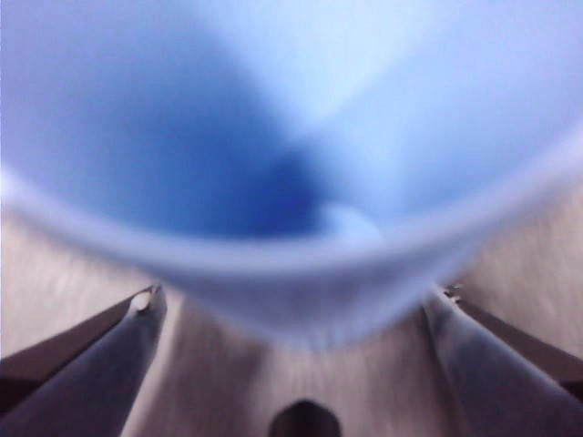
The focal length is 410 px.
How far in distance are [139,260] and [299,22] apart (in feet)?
0.201

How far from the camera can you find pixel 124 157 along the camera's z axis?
3.22 inches

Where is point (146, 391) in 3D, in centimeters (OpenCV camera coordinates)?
(-4.6, 5.3, 12.4)

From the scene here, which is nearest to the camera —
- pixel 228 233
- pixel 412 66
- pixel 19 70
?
pixel 19 70

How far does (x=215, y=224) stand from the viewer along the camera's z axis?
11.3 cm

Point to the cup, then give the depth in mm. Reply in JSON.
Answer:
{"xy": [291, 183], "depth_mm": 123}

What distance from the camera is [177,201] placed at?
99 millimetres

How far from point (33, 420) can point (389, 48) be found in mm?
89

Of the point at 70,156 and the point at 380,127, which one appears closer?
the point at 70,156

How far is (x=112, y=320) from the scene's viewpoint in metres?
0.087

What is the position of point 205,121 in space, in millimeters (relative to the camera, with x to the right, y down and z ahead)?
(-21, -22, 94)

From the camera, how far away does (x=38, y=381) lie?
64 mm

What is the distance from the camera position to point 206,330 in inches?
5.15

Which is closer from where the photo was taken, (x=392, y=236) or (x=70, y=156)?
(x=70, y=156)

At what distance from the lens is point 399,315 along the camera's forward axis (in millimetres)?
128

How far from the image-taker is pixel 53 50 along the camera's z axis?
0.063 meters

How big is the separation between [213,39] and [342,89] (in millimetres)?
31

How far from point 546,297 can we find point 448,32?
93 mm
